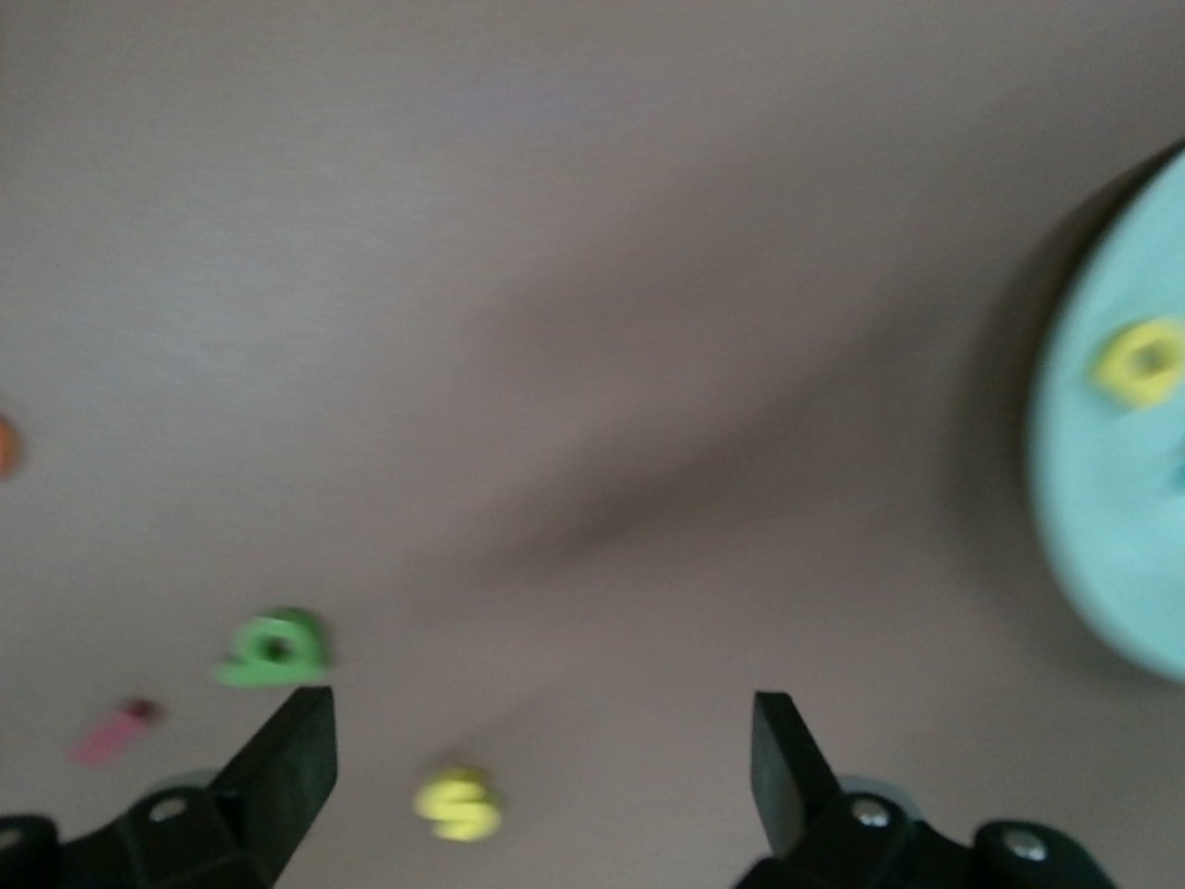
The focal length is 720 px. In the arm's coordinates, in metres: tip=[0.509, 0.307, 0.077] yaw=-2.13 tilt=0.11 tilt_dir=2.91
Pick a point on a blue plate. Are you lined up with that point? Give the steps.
Blue plate: pixel (1104, 454)
Spot straight below the gripper: (554, 571)
Gap right in the picture ~ 0.181 m
Gap up in the picture ~ 0.039 m
Picture right, in the arm's axes = (cos(yaw), sin(yaw)) = (cos(-2.13), sin(-2.13)) = (-0.531, -0.848)
Picture up, in the arm's axes = (-sin(yaw), cos(yaw)) = (0.848, -0.531)
Move = gap right * picture right + gap up * picture up = 0.181 * (-0.531, -0.848) + 0.039 * (0.848, -0.531) = (-0.063, -0.174) m
Target = tip + move = (0.509, 0.307) + (-0.063, -0.174) = (0.446, 0.133) m
Length of the move = sqrt((-0.063)**2 + (-0.174)**2) = 0.185 m
Lined up (within 0.02 m)? 0.185 >= 0.02, so no
